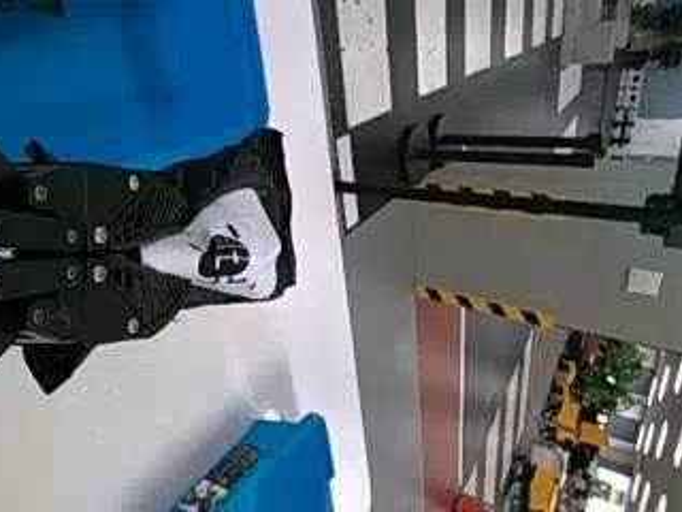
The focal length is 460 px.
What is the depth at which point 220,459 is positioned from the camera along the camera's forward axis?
0.48m

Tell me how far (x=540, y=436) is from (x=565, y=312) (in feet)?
24.15

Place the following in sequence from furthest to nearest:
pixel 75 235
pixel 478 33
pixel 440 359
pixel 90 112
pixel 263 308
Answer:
pixel 440 359, pixel 478 33, pixel 263 308, pixel 90 112, pixel 75 235

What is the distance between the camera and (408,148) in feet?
7.92

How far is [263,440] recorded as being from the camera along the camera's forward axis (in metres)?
0.49

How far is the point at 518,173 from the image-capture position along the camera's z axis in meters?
2.52

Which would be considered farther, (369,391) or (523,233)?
(369,391)

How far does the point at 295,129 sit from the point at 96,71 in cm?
21.9

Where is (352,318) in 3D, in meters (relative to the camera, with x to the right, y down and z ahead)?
(0.057, 0.309, 2.271)

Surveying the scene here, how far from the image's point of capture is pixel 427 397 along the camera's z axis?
133.25 inches

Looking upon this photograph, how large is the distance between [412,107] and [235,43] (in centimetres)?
224.1

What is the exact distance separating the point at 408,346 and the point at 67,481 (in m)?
2.67

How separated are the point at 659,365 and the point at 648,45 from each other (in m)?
6.22

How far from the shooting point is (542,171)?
8.294 feet

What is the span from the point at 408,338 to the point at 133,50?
269.8 cm

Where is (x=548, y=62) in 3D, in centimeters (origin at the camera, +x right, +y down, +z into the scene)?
(227.1, -211.3, 503.3)

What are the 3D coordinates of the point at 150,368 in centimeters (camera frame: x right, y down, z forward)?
(-16.7, 9.8, 40.1)

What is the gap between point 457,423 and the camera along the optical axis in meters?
4.16

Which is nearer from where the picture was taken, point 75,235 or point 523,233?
point 75,235

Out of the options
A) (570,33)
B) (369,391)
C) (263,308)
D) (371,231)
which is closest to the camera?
(263,308)

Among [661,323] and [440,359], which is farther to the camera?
[440,359]

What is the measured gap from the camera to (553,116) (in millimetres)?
5606

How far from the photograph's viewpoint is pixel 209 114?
1.182ft
